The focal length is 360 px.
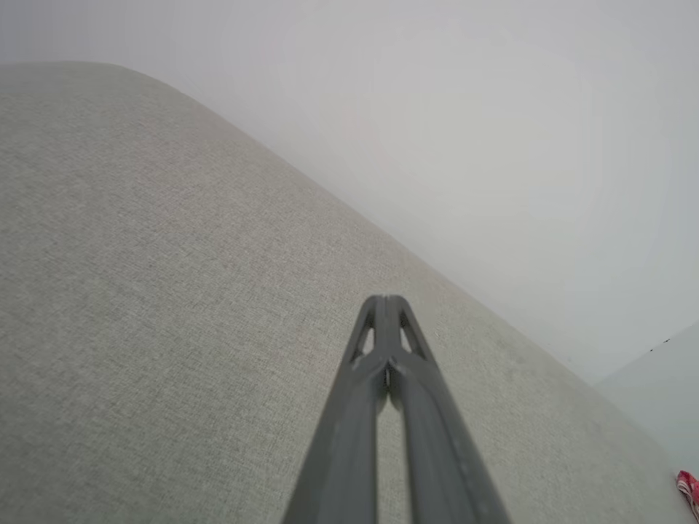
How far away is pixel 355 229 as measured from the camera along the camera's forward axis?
39.0 centimetres

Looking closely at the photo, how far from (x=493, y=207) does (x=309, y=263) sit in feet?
1.342

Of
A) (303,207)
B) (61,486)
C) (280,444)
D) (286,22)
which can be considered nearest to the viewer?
(61,486)

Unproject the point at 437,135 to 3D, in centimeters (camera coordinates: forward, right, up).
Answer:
(53.9, 13.8, 19.9)

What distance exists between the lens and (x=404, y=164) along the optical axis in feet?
1.888

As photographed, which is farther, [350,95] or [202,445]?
[350,95]

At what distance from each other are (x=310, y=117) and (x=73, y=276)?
43.2 centimetres

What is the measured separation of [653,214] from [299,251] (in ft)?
1.983

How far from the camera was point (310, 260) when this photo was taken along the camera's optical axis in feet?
1.020

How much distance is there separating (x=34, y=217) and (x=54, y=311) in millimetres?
67

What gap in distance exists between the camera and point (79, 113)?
30.6 cm

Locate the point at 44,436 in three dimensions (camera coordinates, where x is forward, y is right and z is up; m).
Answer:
(0.161, -0.129, -0.074)

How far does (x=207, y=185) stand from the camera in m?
0.318

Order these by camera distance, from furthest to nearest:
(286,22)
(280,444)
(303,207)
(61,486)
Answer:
(286,22), (303,207), (280,444), (61,486)

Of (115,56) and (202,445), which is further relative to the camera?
(115,56)

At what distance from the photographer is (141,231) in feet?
0.812

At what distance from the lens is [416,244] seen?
2.149 feet

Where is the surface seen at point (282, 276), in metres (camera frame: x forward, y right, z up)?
(0.280, -0.050, -0.011)

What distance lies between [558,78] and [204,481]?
0.582 meters

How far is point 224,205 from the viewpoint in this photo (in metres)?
0.310

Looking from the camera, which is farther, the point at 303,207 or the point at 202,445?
the point at 303,207

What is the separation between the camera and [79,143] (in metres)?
0.280

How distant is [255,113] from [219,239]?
36.9 centimetres
